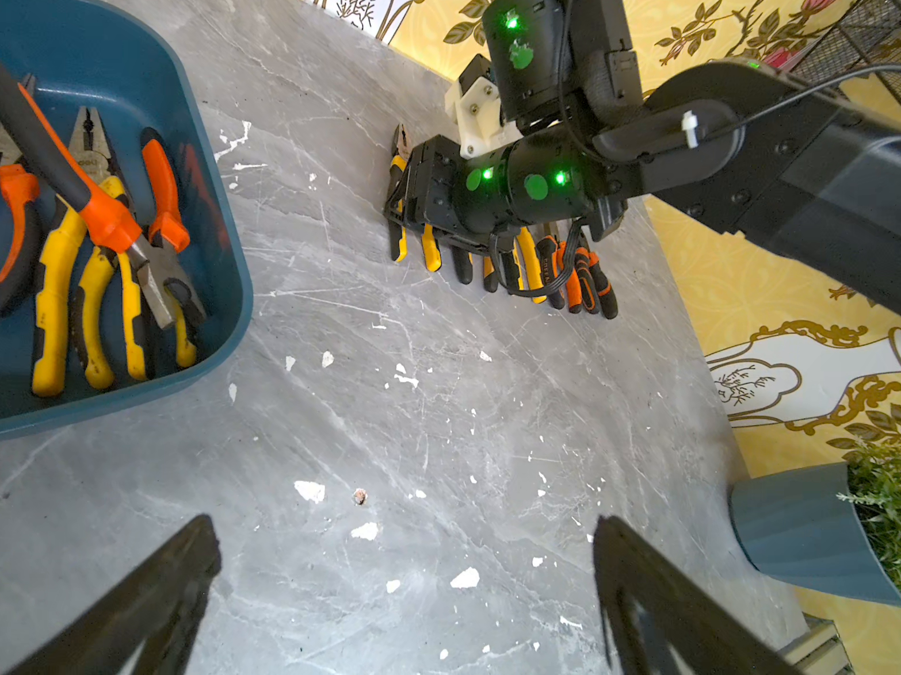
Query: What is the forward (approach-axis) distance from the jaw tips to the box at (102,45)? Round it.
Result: 10 in or so.
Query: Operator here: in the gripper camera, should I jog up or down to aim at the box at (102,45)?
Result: Needs to go up.
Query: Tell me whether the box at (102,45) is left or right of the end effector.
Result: Left, no doubt.
